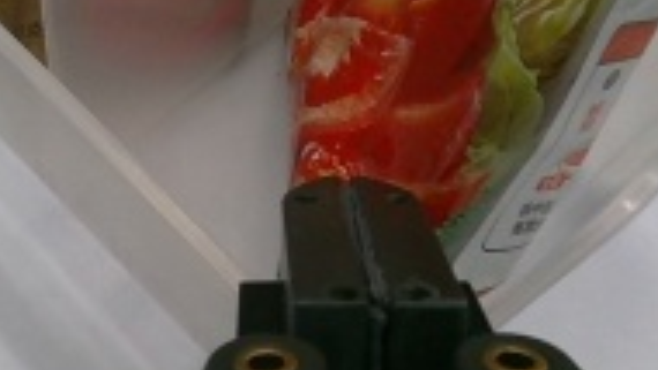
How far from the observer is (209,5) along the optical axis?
0.18m

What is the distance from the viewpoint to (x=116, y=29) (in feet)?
0.49

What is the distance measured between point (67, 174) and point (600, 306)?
0.13 metres

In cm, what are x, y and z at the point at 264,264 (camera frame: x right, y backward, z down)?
(-1.5, -17.3, 1.8)

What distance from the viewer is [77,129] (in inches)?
4.85

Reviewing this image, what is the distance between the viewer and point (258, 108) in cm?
19.8

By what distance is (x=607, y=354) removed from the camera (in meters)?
0.18

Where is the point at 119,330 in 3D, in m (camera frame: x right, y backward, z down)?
(-0.045, -0.157, 0.031)

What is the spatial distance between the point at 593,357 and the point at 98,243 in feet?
0.39

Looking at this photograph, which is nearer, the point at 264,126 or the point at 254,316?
the point at 254,316

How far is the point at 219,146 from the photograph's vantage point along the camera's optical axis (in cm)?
18.8

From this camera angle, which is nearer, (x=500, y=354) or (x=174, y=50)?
(x=500, y=354)

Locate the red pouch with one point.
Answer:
(417, 32)

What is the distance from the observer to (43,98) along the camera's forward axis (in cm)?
12.7

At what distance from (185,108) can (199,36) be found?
0.02 m

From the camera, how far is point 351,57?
0.14m

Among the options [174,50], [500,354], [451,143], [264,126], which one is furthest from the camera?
[264,126]

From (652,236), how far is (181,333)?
0.13m
